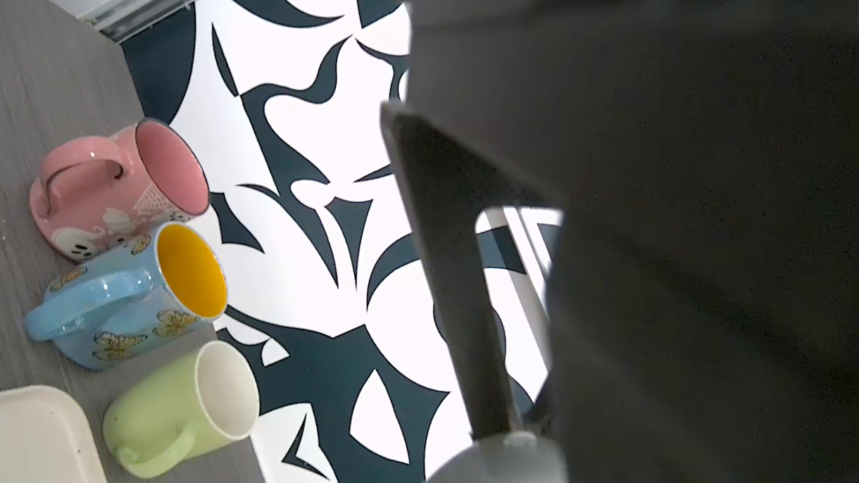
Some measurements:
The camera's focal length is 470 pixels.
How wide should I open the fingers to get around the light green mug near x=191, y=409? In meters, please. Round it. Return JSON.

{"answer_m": 0.07}

